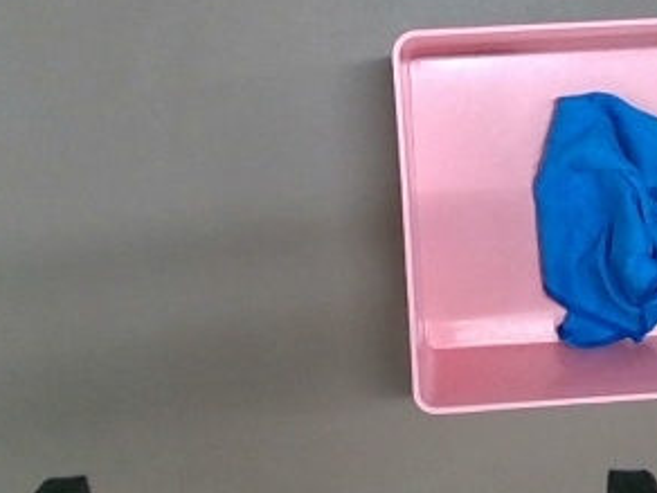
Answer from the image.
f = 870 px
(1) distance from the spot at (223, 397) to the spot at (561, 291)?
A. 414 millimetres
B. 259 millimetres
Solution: B.
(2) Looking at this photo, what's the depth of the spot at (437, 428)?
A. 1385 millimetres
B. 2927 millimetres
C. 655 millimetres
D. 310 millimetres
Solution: C.
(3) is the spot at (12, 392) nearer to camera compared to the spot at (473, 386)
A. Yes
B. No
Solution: B.
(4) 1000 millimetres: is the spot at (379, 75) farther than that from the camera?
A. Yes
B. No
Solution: B.
